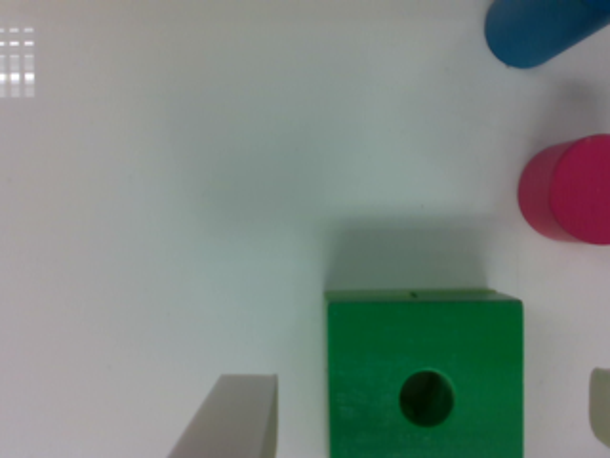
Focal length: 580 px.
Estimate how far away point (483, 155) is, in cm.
20.8
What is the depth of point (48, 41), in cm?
20.2
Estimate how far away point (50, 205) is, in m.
0.204
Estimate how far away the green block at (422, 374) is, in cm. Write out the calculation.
Real span ≈ 6.0 cm
Endpoints: (328, 374), (523, 374)
Span in the image = 523 − 328 = 195 px
Depth = focal length × real span ÷ span in the image = 580 × 6.0 ÷ 195 = 17.8 cm
